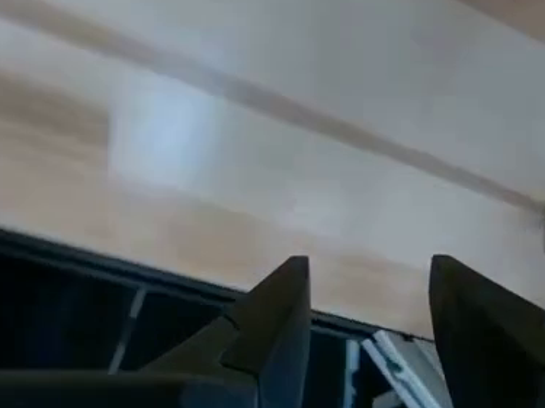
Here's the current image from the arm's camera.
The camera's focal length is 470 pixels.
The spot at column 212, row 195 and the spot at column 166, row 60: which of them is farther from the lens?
spot at column 212, row 195
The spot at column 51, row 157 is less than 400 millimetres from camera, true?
yes
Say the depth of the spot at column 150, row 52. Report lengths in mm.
110
